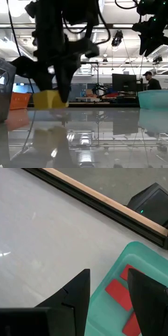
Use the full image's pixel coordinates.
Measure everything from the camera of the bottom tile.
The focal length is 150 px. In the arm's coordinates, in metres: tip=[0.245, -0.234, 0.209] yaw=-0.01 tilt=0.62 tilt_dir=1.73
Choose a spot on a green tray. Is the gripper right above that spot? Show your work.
Green tray: at (160, 273)
Where the gripper would land: (114, 284)
Error right in the picture ≈ 0.098 m
Error up in the picture ≈ 0.023 m
Picture right, in the arm's axes = (cos(yaw), sin(yaw)) = (cos(-0.01), sin(-0.01)) = (1.000, -0.010)
Picture up, in the arm's axes = (-sin(yaw), cos(yaw)) = (0.010, 1.000)
Move = error right × picture right + error up × picture up = 0.098 × (1.000, -0.010) + 0.023 × (0.010, 1.000) = (0.098, 0.022) m
New position = tip + move = (0.245, -0.234) + (0.098, 0.022) = (0.343, -0.212) m
Length of the move = √(0.098² + 0.022²) = 0.100 m
Lined up (within 0.02 m)? 0.100 ≥ 0.02, so no
